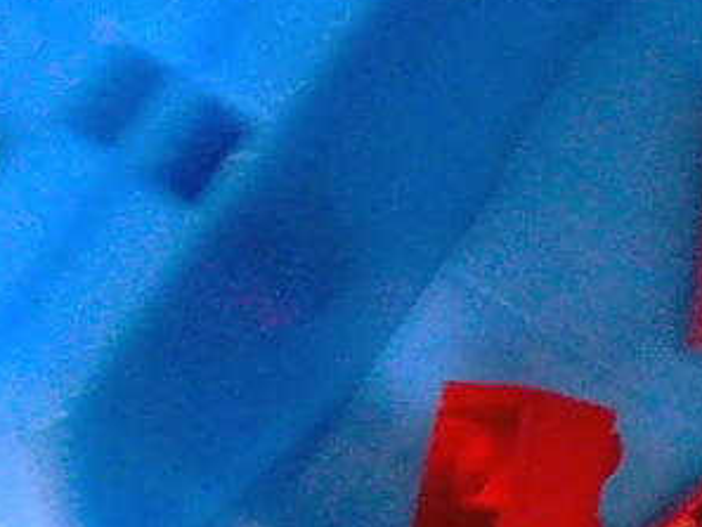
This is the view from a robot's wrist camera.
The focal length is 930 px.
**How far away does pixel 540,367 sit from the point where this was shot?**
7.5 inches.

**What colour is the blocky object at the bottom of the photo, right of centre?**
Bright red

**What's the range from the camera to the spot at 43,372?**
3.5 inches.

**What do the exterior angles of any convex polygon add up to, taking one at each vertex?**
They always add up to 360 degrees.

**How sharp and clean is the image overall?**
Blurry and grainy

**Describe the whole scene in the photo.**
A blurry view is washed in blue, with a broad darker blue band running diagonally across it and two small dark patches near the upper left. A red, blocky object sits at the bottom right of centre, and more red shows at the right edge.

